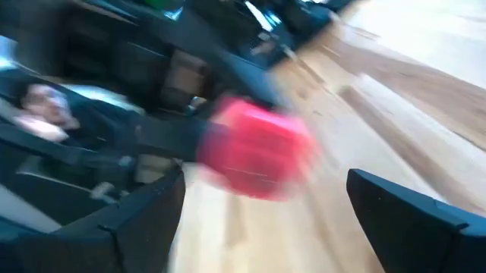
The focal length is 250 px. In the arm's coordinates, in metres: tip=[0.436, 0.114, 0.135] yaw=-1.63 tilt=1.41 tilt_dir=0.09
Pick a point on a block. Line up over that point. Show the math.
Block: at (259, 155)
Where the gripper would land: below the image
Gap right in the image ≈ 0.010 m
Gap up in the image ≈ -0.009 m (measured parallel to the ground, though from here the point appears above the landing spot)
Image right, in the arm's axes = (cos(yaw), sin(yaw)) = (cos(-1.63), sin(-1.63)) = (-0.059, -0.998)
Image up, in the arm's axes = (-sin(yaw), cos(yaw)) = (0.998, -0.059)
Move = gap right × image right + gap up × image up = 0.010 × (-0.059, -0.998) + (-0.009) × (0.998, -0.059) = (-0.010, -0.009) m
New position = tip + move = (0.436, 0.114) + (-0.010, -0.009) = (0.426, 0.105) m
Length of the move = √((-0.010)² + (-0.009)²) = 0.013 m
Already lined up (within 0.02 m)? 0.013 < 0.02, so yes
